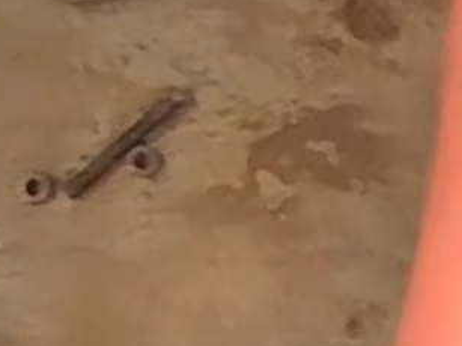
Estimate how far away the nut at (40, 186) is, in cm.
61.9
